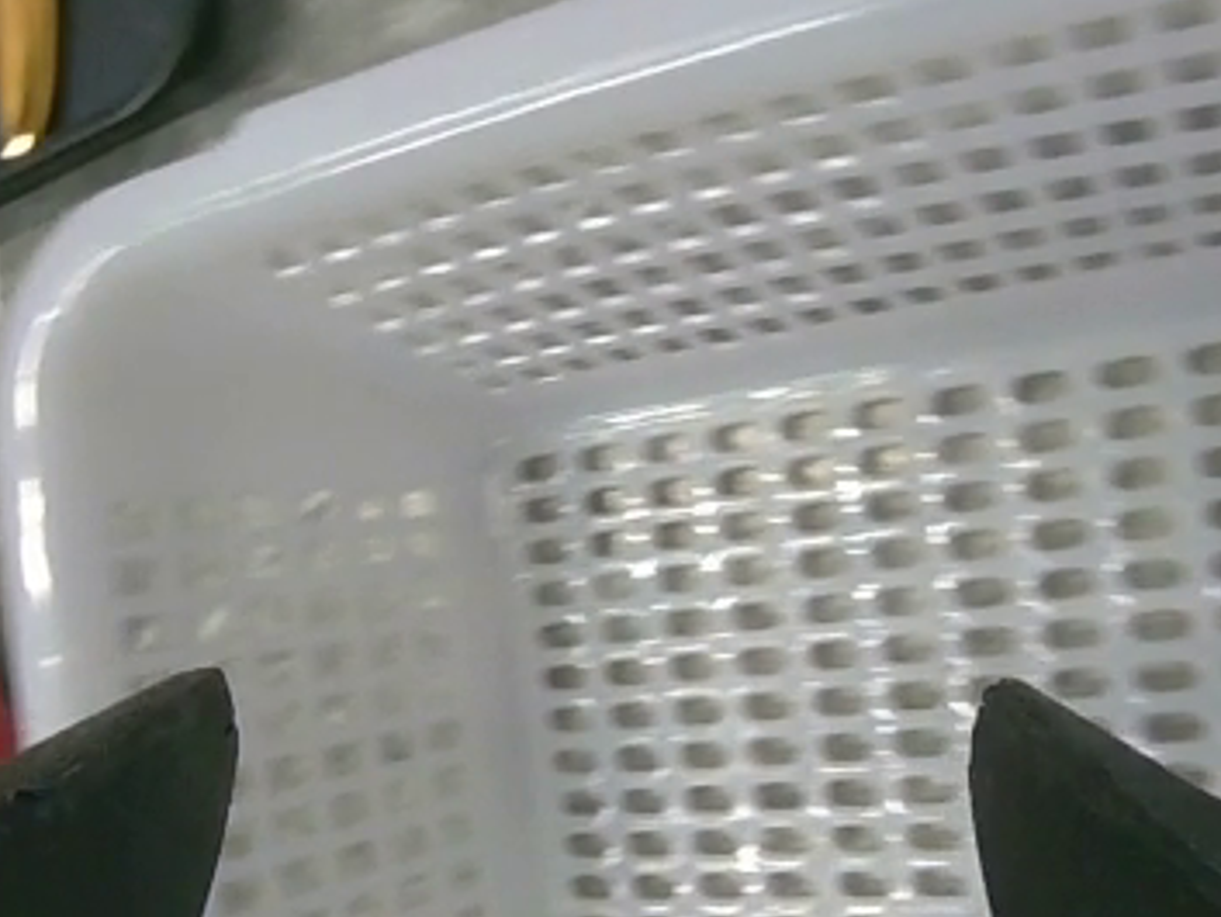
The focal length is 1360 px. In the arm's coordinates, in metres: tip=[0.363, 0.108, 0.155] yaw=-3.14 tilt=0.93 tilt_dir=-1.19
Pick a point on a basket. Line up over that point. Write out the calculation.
Basket: pixel (1132, 271)
Spot straight below the gripper: (927, 617)
Error right in the image ≈ 0.040 m
Error up in the image ≈ 0.064 m
Image right, in the arm's axes = (cos(yaw), sin(yaw)) = (cos(-3.14), sin(-3.14)) = (-1.000, -0.002)
Image up, in the arm's axes = (-sin(yaw), cos(yaw)) = (0.002, -1.000)
Move = error right × image right + error up × image up = 0.040 × (-1.000, -0.002) + 0.064 × (0.002, -1.000) = (-0.040, -0.064) m
Target = tip + move = (0.363, 0.108) + (-0.040, -0.064) = (0.323, 0.044) m
Length of the move = √((-0.040)² + (-0.064)²) = 0.075 m
Already lined up (within 0.02 m)? 0.075 ≥ 0.02, so no
